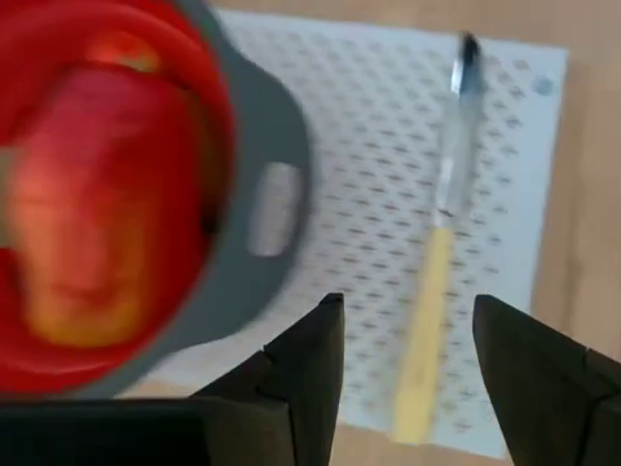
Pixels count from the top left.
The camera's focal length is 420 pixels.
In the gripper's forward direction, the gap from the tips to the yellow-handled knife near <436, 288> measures 9.4 cm.
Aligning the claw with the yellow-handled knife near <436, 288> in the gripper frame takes 2.4 cm to the right and 4.1 cm down.
